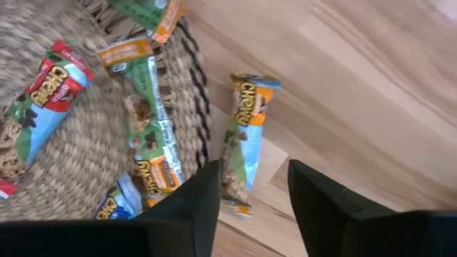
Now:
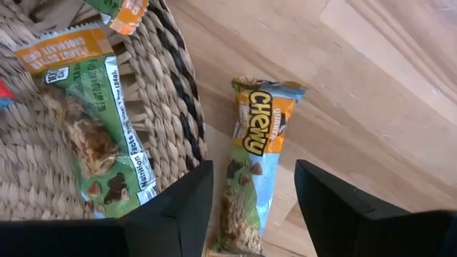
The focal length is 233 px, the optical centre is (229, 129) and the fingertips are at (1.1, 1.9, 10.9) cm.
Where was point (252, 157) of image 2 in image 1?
[240, 127]
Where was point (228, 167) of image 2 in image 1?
[225, 135]
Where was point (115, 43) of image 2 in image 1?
[154, 48]
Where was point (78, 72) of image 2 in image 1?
[132, 65]
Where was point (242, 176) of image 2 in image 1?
[233, 141]
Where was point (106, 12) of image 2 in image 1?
[149, 28]
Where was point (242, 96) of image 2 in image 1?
[236, 85]
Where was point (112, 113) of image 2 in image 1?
[150, 91]
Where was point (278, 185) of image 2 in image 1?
[263, 154]
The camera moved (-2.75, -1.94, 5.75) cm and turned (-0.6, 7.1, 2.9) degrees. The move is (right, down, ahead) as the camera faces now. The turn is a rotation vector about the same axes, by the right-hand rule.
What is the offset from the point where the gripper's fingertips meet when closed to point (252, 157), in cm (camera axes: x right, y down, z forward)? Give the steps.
Same point in image 1: (240, 127)
Lens distortion: small
With the camera's turn undone = (240, 127) rotated by (0.6, -7.1, -2.9) degrees = (211, 125)
Shift in x = 211 - 252 = -41 px
Pixels from centre = 211 - 229 = -18 px
Depth = (focal length * move right - pixels from centre * move ahead) / shift = (233 * (-2.75) - (-18) * 5.75) / (-41) = (-640.75 - (-103.5)) / (-41) = -537.25 / (-41) = 13.1 cm
Right of the camera = (x - centre x) * depth / focal length = (252 - 229) * 13.1 / 233 = 1.3 cm
Down from the camera = (y - centre y) * depth / focal length = (157 - 129) * 13.1 / 233 = 1.6 cm
From the fingertips = (right, down, depth) - fingertips = (1.3, 1.6, 13.1) - (1.1, 1.9, 10.9) = (0.2, -0.3, 2.2) cm
Between the fingers? no
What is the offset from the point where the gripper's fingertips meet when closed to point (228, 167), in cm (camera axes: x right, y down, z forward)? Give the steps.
Same point in image 1: (225, 135)
Lens distortion: small
With the camera's turn undone = (225, 135) rotated by (0.6, -7.1, -2.9) degrees = (196, 134)
Shift in y = 134 - 167 = -33 px
Pixels from centre = 134 - 129 = 5 px
Depth = (focal length * move down - pixels from centre * move ahead) / shift = (233 * (-1.94) - 5 * 5.75) / (-33) = (-452.02 - 28.75) / (-33) = -480.77 / (-33) = 14.6 cm
Right of the camera = (x - centre x) * depth / focal length = (228 - 229) * 14.6 / 233 = -0.1 cm
Down from the camera = (y - centre y) * depth / focal length = (167 - 129) * 14.6 / 233 = 2.4 cm
From the fingertips = (right, down, depth) - fingertips = (-0.1, 2.4, 14.6) - (1.1, 1.9, 10.9) = (-1.2, 0.5, 3.7) cm
Between the fingers? no
